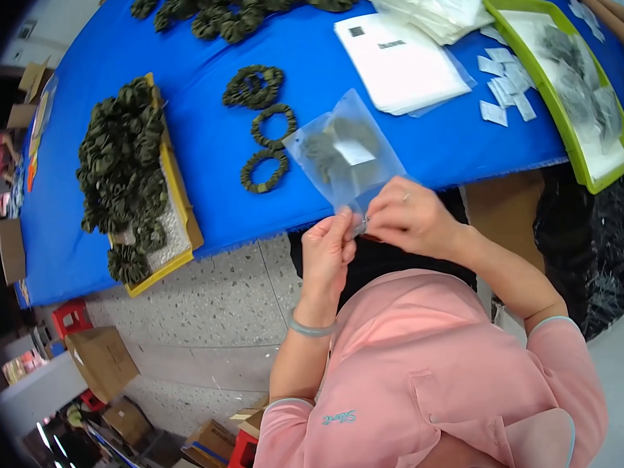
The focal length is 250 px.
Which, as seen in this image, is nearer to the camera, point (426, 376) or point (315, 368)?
point (426, 376)

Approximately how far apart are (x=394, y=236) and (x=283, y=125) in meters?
0.224

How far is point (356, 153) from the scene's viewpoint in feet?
0.939

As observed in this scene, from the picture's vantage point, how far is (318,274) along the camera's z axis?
0.966ft

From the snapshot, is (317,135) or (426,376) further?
(317,135)

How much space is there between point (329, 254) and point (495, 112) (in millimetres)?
334

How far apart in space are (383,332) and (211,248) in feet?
0.999

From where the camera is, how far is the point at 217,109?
369 mm

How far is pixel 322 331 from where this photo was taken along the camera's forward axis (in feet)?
1.036

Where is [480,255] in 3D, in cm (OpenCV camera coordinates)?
(19.7, 2.6, 24.2)

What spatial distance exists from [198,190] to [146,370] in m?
2.459

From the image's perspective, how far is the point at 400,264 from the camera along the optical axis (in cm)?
57.5

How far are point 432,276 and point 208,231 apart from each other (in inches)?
14.63

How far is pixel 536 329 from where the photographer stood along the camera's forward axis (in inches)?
7.91

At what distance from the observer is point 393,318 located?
309 mm

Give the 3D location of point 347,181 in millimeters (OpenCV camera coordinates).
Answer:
(41, -62, 287)

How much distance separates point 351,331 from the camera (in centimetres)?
34.6

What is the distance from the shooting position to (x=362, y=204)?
310 millimetres

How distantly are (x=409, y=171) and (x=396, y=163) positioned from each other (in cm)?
3.9

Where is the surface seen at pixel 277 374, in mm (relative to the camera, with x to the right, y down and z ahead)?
(-56, 206, 323)
